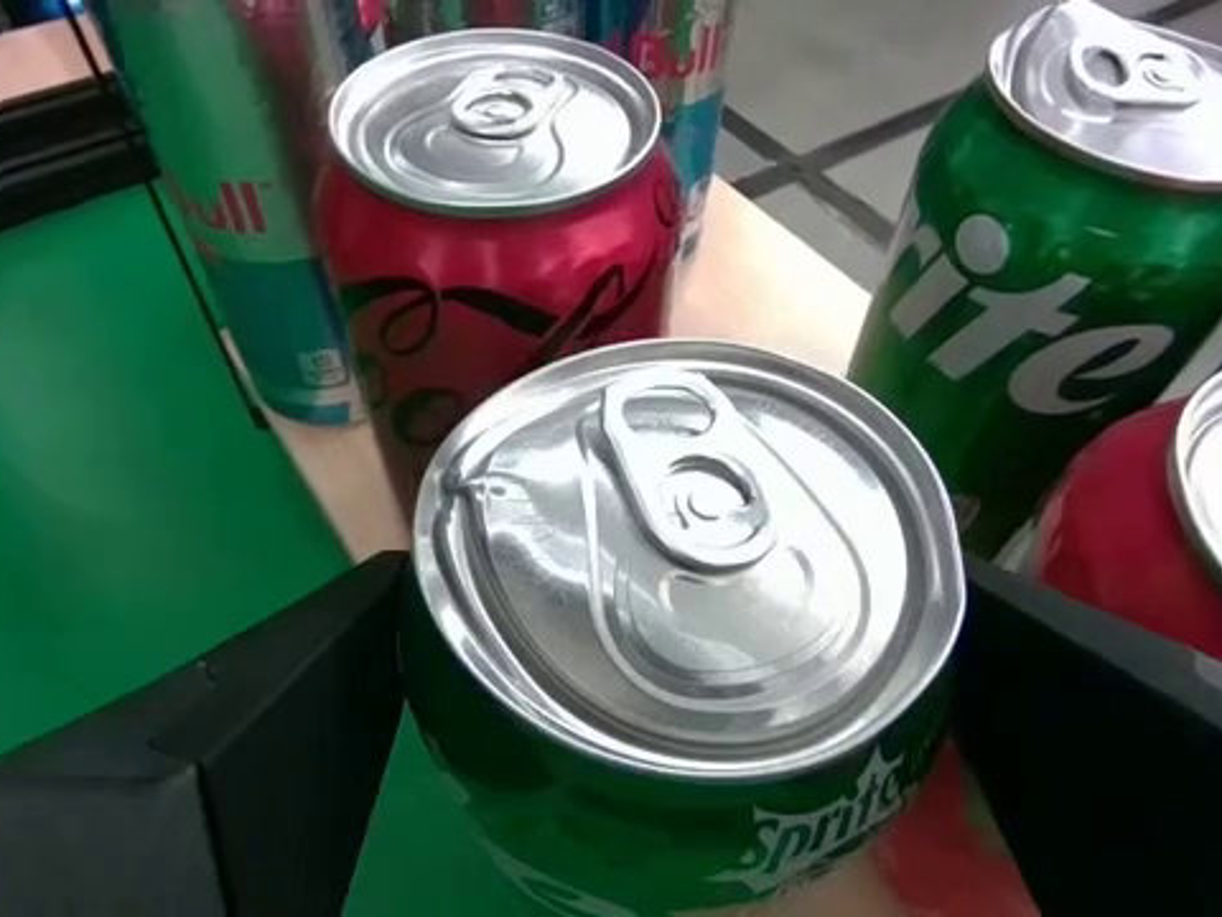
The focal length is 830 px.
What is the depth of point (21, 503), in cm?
28.0
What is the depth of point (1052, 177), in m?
0.143
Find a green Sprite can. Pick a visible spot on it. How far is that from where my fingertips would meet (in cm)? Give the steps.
Where the fingertips would meet: pixel (688, 591), depth ≈ 10.9 cm
Green Sprite can: pixel (683, 612), depth ≈ 8.2 cm
Ahead = object depth - fingertip depth = 8.2 - 10.9 = -2.7 cm
Right of the fingertips ≈ -0.3 cm
Down from the fingertips ≈ -0.3 cm
Distance = √(ahead² + right² + down²) = √((-2.7)² + (-0.3)² + (-0.3)²) = 2.7 cm
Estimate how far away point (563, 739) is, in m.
0.075
